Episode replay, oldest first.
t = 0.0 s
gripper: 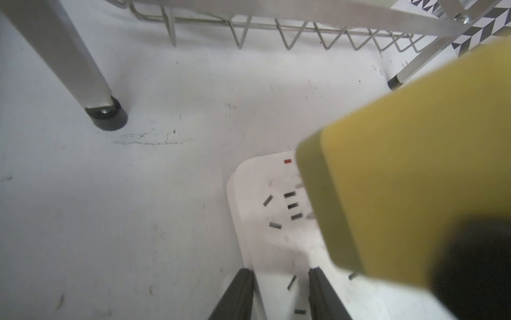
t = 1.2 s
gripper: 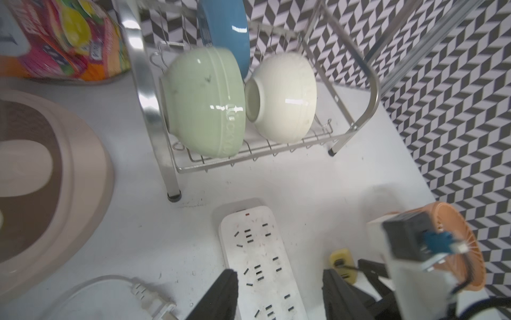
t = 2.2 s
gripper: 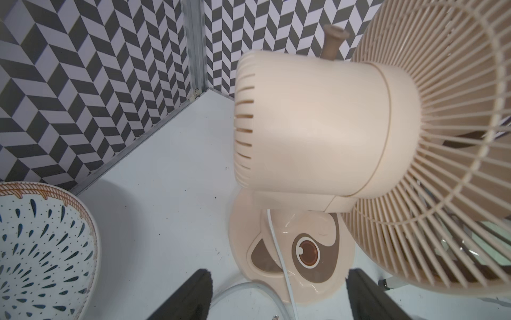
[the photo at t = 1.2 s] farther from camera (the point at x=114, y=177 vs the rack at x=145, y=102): The point at x=114, y=177
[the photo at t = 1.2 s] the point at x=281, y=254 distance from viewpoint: 25 cm
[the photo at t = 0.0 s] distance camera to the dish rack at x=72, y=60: 7 cm
